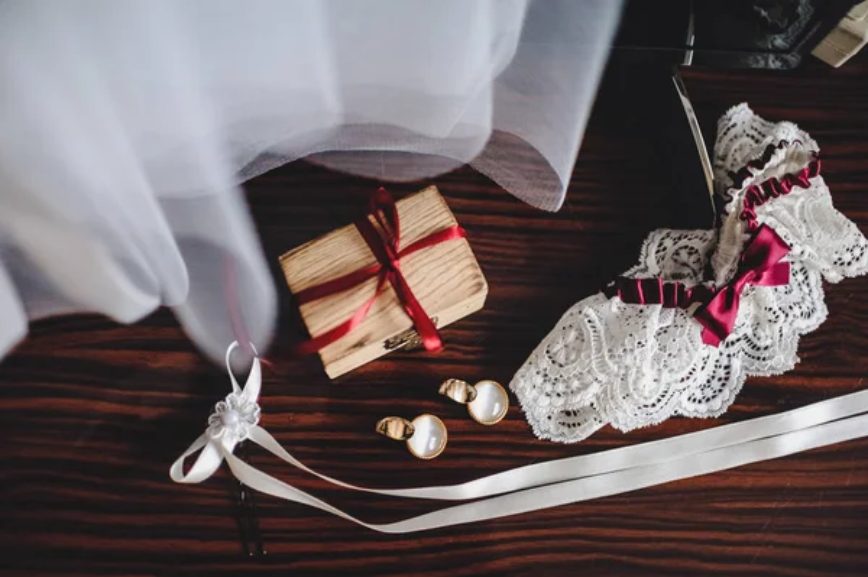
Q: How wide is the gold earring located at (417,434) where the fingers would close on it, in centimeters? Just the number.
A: 2
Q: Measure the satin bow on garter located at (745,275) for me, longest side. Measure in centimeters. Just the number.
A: 6
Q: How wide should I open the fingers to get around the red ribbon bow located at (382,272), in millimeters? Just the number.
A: 86
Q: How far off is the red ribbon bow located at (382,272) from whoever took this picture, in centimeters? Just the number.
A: 54
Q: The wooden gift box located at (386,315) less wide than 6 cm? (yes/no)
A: no
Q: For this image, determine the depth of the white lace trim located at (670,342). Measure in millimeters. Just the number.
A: 547
